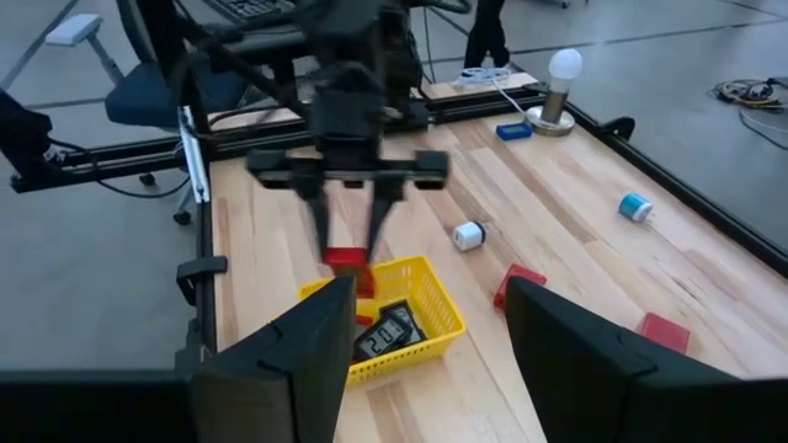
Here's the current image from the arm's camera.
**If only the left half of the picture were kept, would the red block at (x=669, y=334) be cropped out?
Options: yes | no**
yes

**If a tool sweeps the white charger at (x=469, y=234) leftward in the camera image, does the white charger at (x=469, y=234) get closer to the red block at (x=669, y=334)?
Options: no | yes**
no

